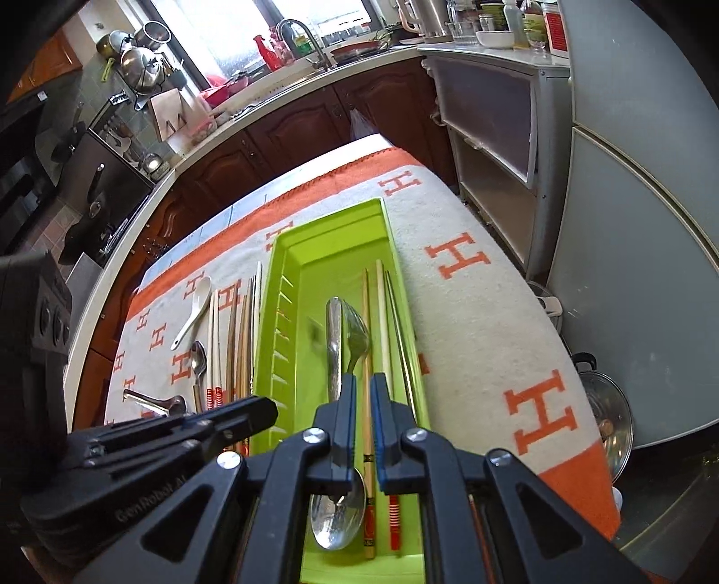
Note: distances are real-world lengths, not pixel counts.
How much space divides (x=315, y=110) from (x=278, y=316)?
949 millimetres

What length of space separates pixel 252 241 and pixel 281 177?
19.5cm

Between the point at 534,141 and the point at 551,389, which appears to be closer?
the point at 551,389

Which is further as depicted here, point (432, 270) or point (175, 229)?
point (175, 229)

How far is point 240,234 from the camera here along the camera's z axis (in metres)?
0.409

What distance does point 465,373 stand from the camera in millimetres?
179

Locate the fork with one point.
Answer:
(356, 334)

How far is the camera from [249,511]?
0.193 ft

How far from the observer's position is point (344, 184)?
36.9cm

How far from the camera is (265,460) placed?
71mm

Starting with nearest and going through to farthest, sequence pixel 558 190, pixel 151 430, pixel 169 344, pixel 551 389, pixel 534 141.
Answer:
pixel 151 430 < pixel 551 389 < pixel 169 344 < pixel 534 141 < pixel 558 190

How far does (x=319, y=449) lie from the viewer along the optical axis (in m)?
0.074

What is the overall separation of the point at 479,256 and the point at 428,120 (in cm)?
100.1

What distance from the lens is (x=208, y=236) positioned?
0.477 meters

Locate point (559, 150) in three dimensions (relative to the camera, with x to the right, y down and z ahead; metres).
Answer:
(0.433, -0.348, 0.405)

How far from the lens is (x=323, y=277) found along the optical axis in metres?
0.277

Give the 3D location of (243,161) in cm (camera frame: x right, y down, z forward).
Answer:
(-46.7, -59.2, 91.0)

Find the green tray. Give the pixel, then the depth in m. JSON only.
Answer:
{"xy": [287, 255], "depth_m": 0.278}

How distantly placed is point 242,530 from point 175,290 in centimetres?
47.2
